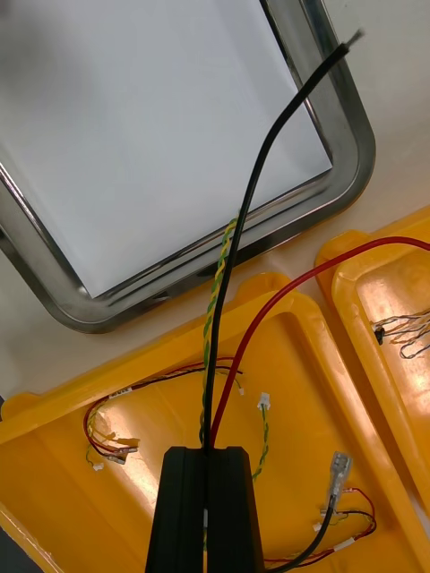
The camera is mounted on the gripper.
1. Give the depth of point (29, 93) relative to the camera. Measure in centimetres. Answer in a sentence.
From the lens, point (29, 93) is about 24.3 cm away.
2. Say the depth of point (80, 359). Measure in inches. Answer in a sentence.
Point (80, 359) lies at roughly 12.4 in from the camera.
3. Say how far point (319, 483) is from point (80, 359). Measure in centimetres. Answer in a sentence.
A straight line from point (319, 483) to point (80, 359) would be 26.1 cm long.
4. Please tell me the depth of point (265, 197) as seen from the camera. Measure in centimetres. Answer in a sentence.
In this image, the depth of point (265, 197) is roughly 26.1 cm.
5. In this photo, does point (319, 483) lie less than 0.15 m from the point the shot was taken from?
No
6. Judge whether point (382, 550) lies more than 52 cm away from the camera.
No
